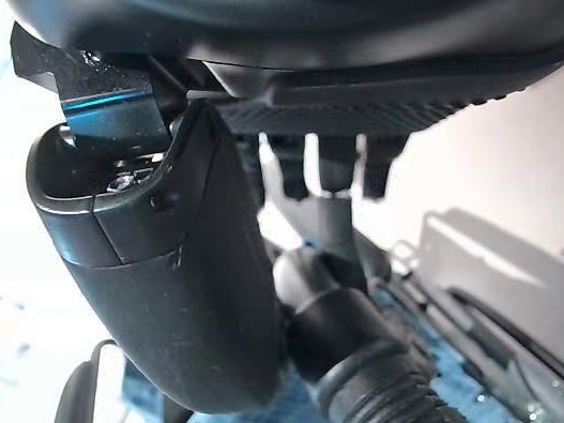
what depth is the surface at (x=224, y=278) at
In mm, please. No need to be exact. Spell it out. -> Sixty-eight millimetres
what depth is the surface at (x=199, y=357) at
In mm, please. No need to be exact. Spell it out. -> Seventy-five millimetres
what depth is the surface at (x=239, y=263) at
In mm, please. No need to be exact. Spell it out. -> Seventy-two millimetres
